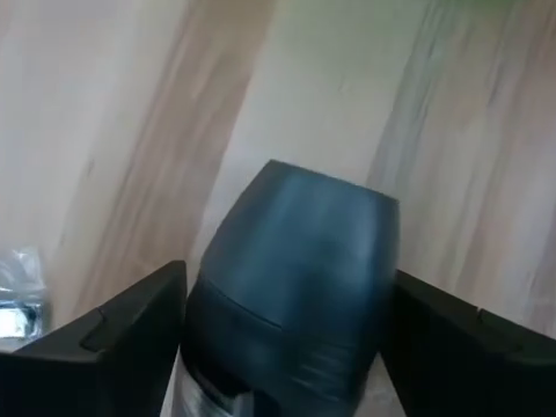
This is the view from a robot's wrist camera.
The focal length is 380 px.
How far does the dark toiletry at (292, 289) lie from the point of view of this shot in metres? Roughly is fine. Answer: 0.08
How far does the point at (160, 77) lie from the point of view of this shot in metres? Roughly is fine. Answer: 0.12
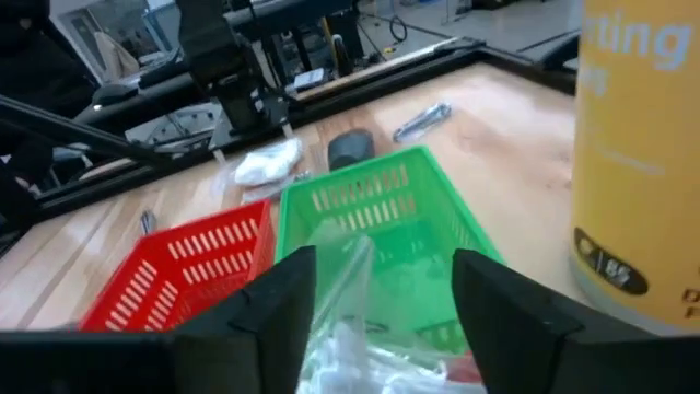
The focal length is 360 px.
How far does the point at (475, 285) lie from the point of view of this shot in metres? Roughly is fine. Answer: 0.09
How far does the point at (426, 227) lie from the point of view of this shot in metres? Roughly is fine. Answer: 0.27
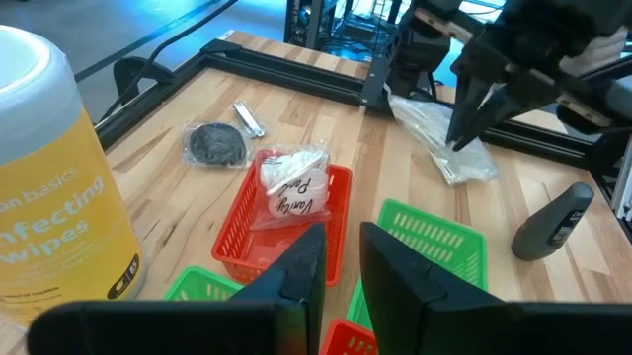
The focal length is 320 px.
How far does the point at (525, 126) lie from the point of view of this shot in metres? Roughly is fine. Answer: 0.59
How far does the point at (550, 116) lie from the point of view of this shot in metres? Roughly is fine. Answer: 0.67
